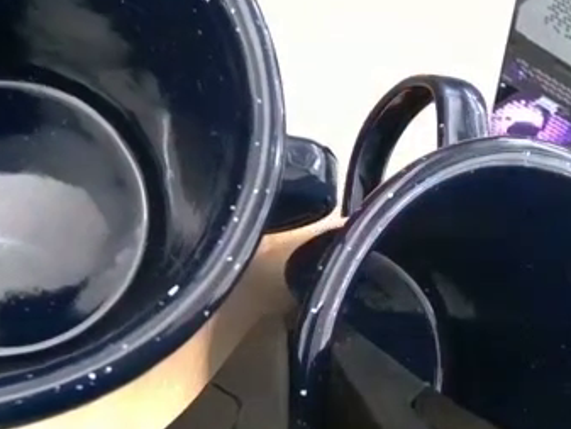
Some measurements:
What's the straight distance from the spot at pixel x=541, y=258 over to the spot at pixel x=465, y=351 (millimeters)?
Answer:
Roughly 39 mm in a straight line.
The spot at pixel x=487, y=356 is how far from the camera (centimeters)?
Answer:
Its depth is about 15.6 cm.
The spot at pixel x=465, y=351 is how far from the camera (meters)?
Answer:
0.160 m or so.
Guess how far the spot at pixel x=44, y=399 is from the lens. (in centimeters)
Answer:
It's roughly 7.3 cm from the lens.
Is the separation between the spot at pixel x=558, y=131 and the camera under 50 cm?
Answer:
No
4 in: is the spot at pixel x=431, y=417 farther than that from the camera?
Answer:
No
